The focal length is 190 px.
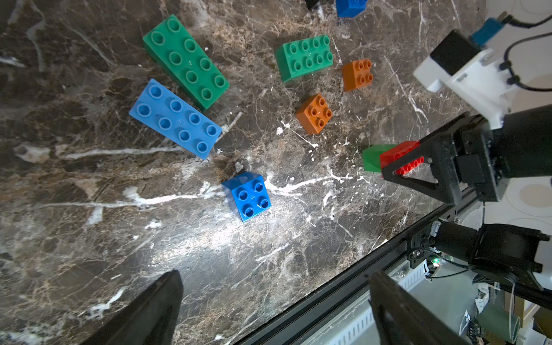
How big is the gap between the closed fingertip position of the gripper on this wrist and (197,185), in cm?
12.8

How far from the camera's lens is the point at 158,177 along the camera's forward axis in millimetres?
174

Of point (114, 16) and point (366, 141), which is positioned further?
point (366, 141)

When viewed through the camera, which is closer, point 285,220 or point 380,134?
point 285,220

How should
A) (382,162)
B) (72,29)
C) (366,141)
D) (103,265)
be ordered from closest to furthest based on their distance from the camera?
(72,29) → (103,265) → (382,162) → (366,141)

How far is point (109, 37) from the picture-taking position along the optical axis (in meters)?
0.150

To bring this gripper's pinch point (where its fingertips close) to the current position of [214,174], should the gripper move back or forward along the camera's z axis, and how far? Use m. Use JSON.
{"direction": "forward", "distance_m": 0.102}

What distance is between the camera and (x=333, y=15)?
0.250 metres

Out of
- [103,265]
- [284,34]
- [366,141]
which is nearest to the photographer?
[103,265]

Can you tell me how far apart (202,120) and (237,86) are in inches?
2.24

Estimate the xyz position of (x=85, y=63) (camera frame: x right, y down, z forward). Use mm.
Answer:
(-141, -77, 145)

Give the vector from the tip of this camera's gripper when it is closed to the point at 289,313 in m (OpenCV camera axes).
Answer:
(0.022, 0.129, 0.167)

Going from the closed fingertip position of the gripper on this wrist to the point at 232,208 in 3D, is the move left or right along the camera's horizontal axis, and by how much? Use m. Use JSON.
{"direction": "left", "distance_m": 0.045}

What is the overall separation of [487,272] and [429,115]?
0.921 ft

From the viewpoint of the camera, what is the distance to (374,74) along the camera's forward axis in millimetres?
298

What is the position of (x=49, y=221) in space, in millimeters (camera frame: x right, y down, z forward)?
(-167, 34, 144)

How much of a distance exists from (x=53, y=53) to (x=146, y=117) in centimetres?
7.2

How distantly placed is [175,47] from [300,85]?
138 millimetres

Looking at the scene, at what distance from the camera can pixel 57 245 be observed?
0.483ft

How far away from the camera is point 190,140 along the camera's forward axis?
0.545 feet

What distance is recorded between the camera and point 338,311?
1.013 feet

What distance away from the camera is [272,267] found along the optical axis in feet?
0.799

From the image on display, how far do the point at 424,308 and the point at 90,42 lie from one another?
9.78 inches

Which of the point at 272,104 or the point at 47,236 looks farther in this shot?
the point at 272,104

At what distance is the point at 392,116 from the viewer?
1.079ft

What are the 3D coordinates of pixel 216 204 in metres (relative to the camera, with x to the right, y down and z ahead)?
(-0.060, 0.031, 0.202)

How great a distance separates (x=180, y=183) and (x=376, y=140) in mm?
295
